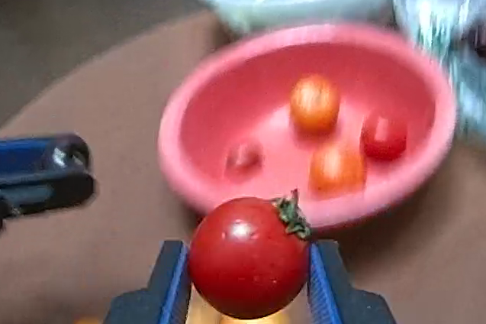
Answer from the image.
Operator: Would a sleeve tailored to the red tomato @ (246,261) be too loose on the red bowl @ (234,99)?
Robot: No.
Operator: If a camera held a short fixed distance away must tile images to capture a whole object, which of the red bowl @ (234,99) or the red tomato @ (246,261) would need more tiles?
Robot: The red bowl.
